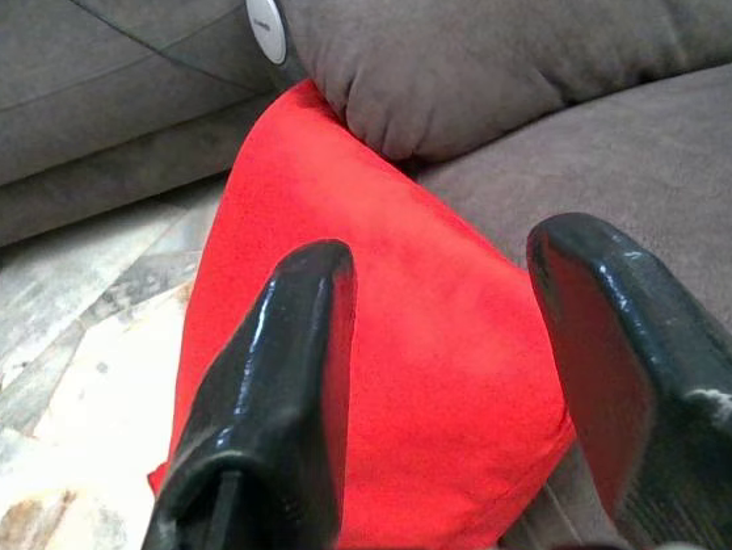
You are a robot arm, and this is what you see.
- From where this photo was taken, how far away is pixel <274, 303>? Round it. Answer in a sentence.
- Measured from the camera, pixel <274, 303> is 7 cm away.
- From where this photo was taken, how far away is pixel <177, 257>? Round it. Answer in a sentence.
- Measured from the camera, pixel <177, 257> is 100 cm away.
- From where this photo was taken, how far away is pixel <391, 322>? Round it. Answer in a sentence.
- Measured from the camera, pixel <391, 322> is 24 cm away.
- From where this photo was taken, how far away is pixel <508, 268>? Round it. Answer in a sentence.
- Measured from the camera, pixel <508, 268> is 23 cm away.
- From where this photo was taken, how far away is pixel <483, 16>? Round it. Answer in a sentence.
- Measured from the camera, pixel <483, 16> is 34 cm away.
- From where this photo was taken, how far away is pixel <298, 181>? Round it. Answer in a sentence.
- Measured from the camera, pixel <298, 181> is 35 cm away.
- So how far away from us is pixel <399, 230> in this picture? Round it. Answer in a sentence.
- Looking through the camera, pixel <399, 230> is about 27 cm away.
